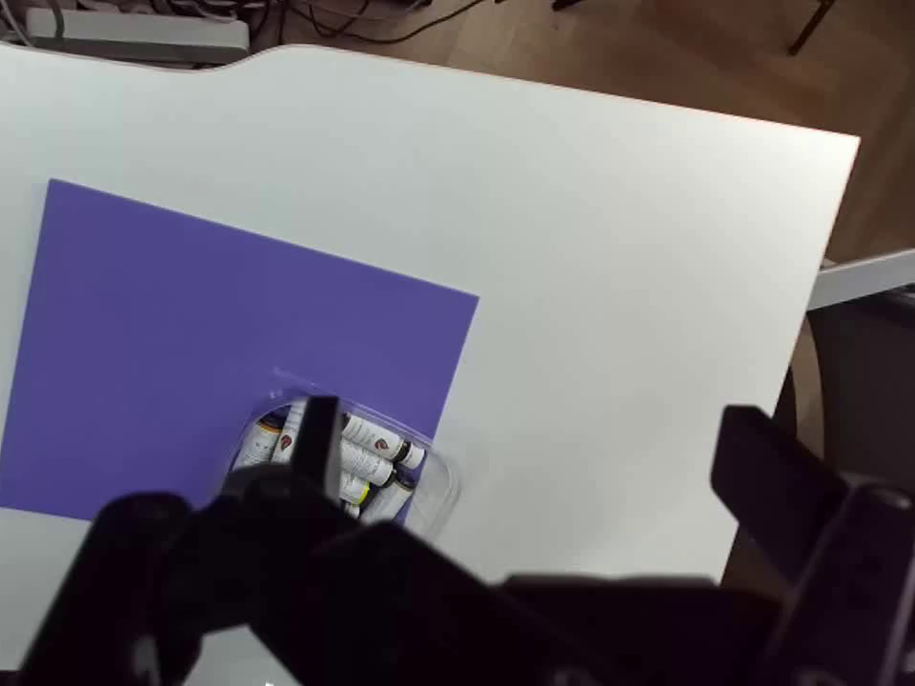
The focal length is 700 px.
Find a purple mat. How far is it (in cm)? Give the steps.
Pixel: (187, 333)
Edges: (20, 342), (439, 421)
Span in pixels = sqrt((439 - 20)**2 + (421 - 342)**2) = 426 px
True span ~ 32.6 cm
Distance = focal length * true span / span in pixels = 700 * 32.6 / 426 = 53.6 cm
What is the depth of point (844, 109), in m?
1.694
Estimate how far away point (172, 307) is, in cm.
51.8
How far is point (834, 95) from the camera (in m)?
1.677
